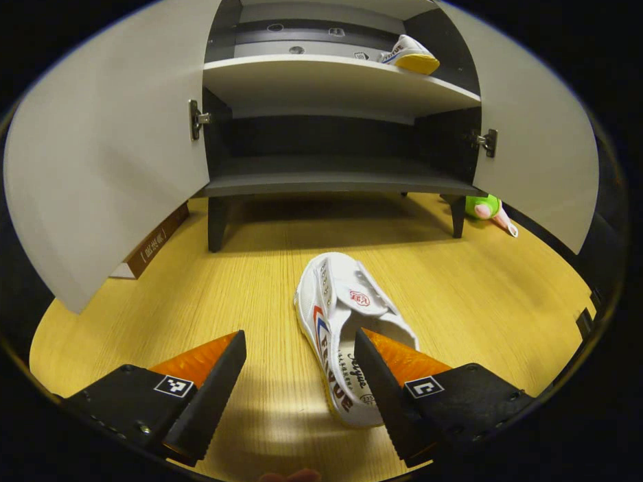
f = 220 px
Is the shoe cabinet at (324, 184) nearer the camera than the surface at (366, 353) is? No
